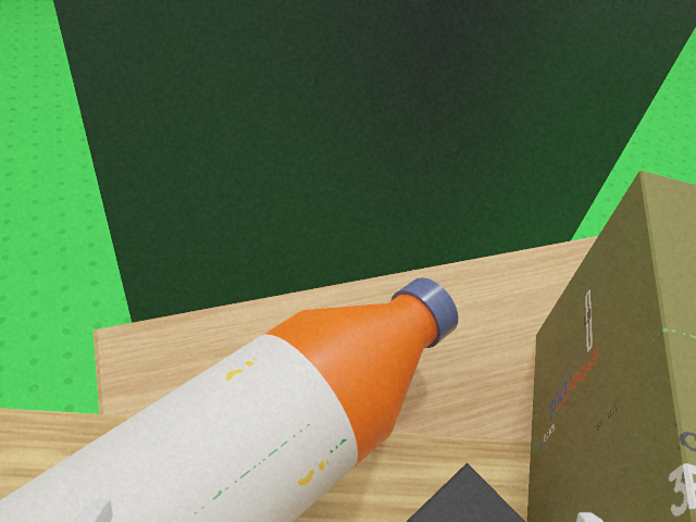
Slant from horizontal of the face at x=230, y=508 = 44°
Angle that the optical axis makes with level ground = 46°
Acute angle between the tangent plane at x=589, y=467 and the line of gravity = 0°
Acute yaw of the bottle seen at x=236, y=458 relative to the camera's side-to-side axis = 43°
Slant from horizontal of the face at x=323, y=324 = 17°
